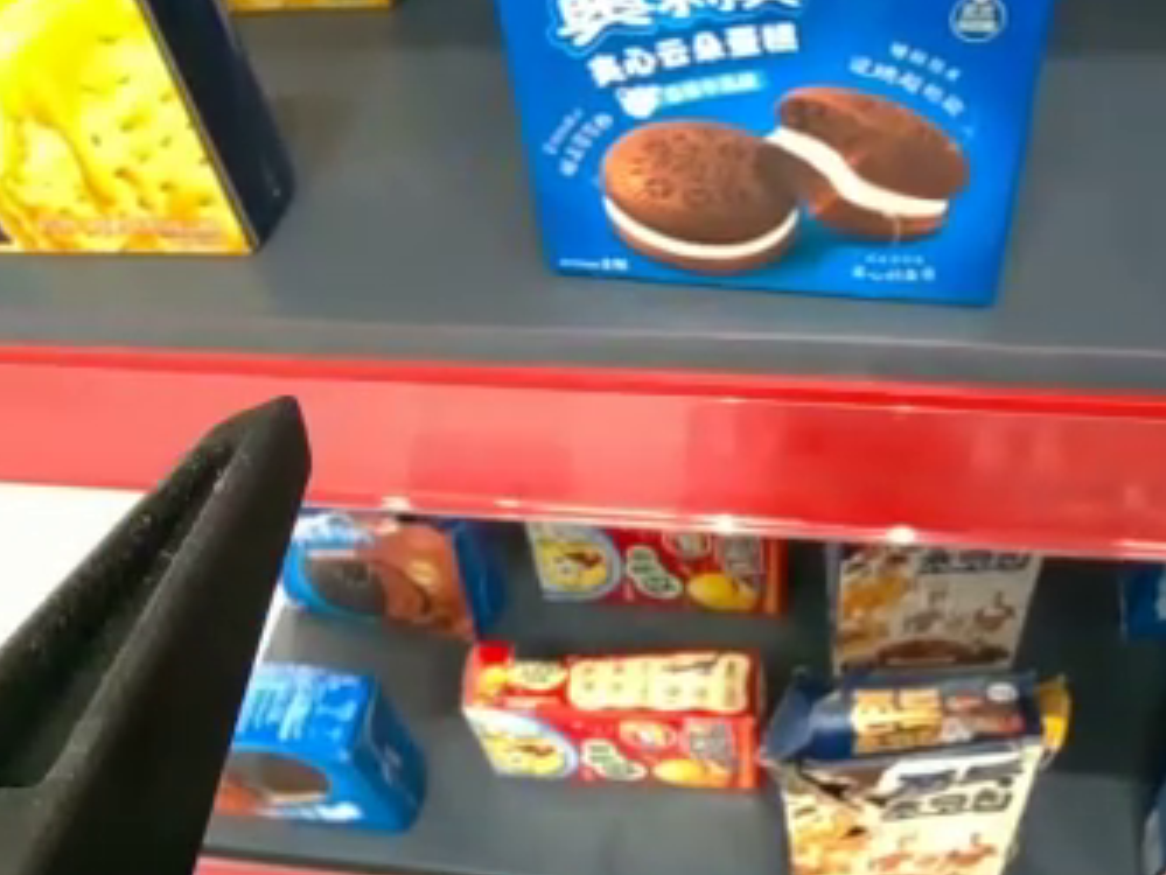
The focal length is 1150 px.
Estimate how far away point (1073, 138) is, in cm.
30.6
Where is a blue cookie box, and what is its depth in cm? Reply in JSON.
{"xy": [775, 75], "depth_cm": 23.5}
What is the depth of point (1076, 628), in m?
0.66
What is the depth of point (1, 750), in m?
0.08
